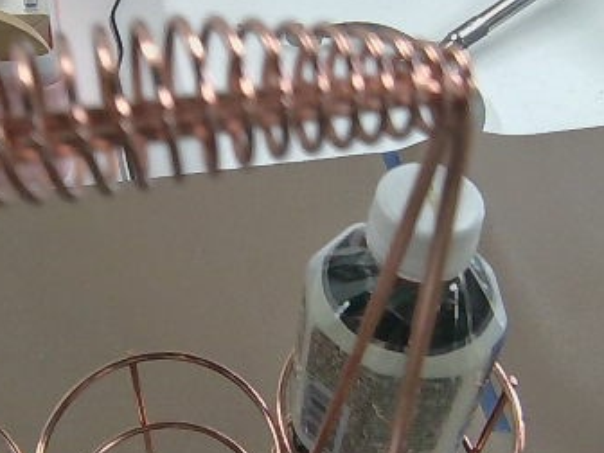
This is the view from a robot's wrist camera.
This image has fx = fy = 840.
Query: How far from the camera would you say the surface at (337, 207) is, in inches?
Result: 20.4 in
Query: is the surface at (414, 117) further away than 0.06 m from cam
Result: Yes
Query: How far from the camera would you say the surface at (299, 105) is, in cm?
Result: 10.7 cm
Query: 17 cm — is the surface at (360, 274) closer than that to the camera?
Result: No
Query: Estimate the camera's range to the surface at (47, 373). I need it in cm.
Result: 43.0 cm
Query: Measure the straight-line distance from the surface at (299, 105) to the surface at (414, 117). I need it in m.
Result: 0.018 m
